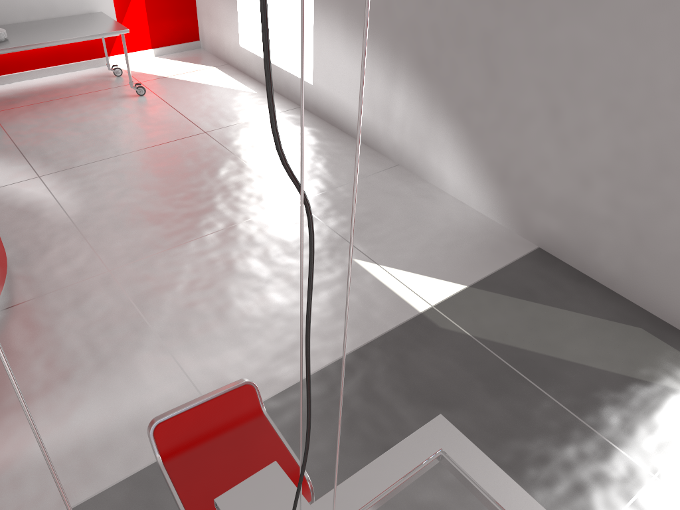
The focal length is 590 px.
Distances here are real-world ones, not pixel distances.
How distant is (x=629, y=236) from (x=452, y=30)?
6.17 feet

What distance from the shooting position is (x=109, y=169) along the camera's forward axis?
4.94 meters

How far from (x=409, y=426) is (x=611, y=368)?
1.28 m

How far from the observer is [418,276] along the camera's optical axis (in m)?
3.97

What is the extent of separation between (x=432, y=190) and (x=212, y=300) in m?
2.13

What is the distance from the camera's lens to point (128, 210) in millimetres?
4459

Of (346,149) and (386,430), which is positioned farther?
(346,149)

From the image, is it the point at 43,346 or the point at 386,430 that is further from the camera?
the point at 43,346

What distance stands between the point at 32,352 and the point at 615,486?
311cm

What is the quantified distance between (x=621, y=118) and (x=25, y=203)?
419 cm

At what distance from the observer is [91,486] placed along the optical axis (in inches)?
105

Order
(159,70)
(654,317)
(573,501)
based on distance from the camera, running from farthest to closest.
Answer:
(159,70) > (654,317) > (573,501)

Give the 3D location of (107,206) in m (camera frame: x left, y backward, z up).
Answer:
(1.77, -4.49, 0.37)

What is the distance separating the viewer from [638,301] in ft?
12.5

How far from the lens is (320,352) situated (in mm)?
3372

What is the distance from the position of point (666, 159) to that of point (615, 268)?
81 centimetres

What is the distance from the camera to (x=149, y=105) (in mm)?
5992

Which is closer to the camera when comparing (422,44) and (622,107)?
(622,107)

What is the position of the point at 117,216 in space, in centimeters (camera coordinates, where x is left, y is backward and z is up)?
(166, -438, 28)

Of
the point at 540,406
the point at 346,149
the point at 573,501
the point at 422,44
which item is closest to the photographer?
the point at 573,501

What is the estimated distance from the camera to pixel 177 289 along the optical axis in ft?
12.3

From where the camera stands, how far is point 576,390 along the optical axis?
323 centimetres

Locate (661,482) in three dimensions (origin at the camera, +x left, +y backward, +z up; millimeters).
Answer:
(-1529, -2798, -1081)
